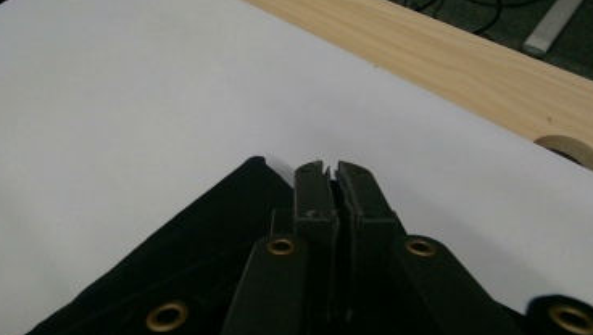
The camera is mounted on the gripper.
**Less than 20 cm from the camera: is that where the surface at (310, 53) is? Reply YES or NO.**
NO.

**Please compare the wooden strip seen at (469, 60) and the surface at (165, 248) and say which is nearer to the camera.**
The surface at (165, 248).

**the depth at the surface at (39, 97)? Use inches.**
12 in.

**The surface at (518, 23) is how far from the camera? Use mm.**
1222 mm.

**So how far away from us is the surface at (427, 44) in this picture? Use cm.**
32 cm.

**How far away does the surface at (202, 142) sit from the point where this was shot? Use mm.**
265 mm.

